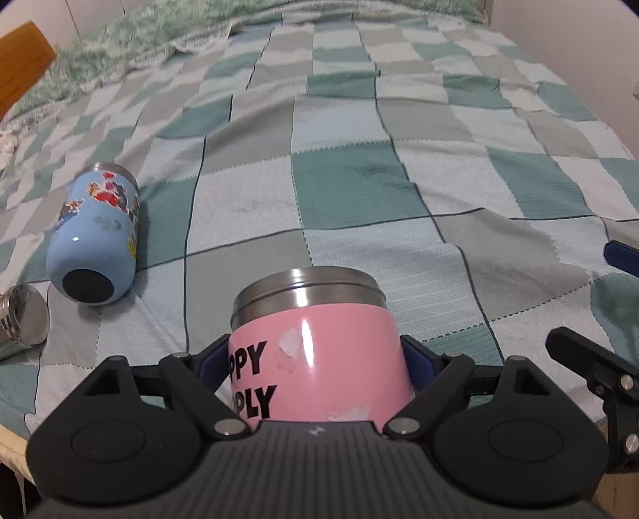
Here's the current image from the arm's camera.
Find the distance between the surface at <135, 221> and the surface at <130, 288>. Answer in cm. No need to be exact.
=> 6 cm
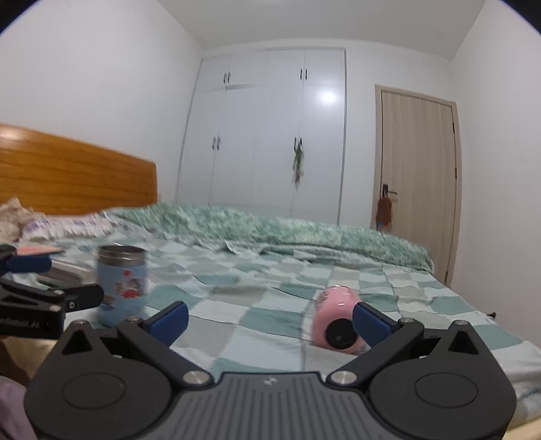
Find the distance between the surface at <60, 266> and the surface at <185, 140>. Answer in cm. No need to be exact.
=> 265 cm
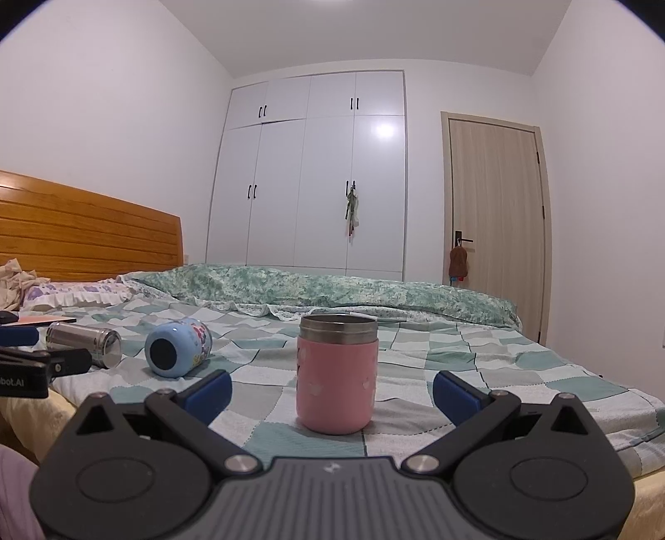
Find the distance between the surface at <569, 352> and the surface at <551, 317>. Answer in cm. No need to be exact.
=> 39 cm
